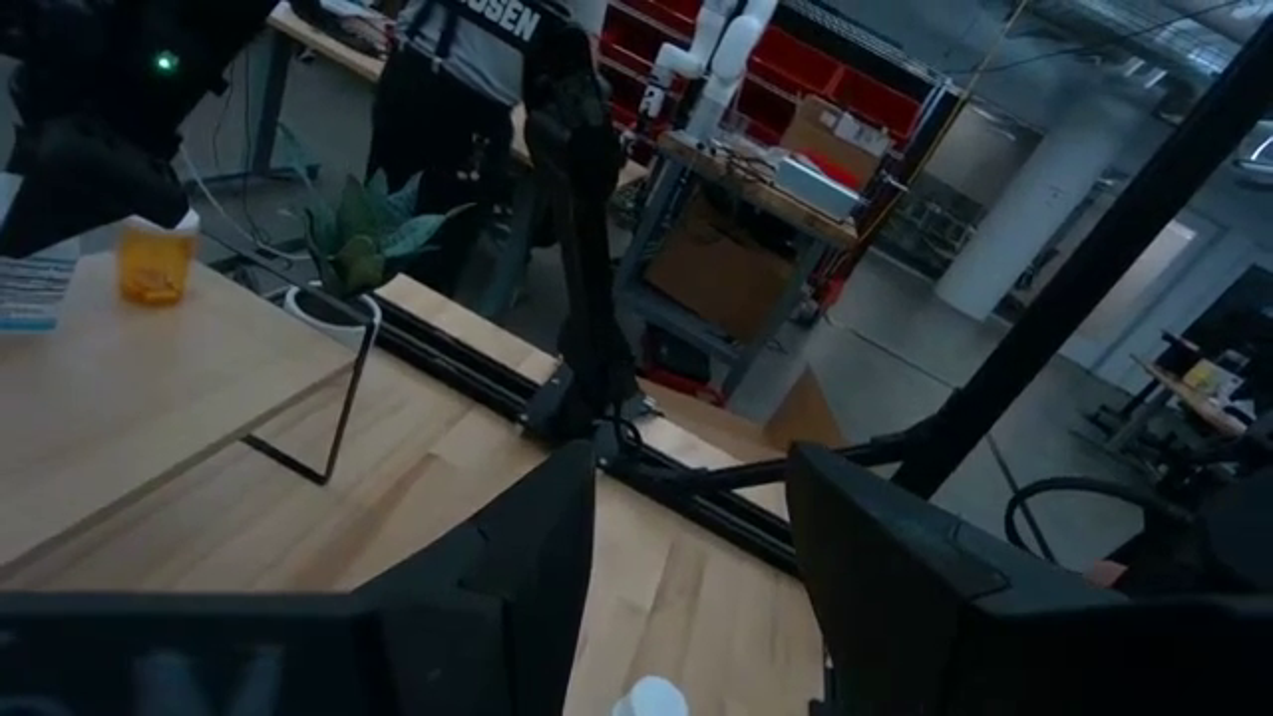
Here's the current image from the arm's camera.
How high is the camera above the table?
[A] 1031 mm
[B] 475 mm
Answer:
B
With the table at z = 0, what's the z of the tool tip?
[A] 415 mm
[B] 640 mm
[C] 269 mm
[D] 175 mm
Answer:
A
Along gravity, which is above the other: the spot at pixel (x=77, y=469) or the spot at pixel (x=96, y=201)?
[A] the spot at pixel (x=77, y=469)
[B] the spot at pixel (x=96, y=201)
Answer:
B
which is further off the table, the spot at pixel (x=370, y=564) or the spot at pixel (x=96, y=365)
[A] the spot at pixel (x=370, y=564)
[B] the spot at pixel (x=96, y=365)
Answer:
B
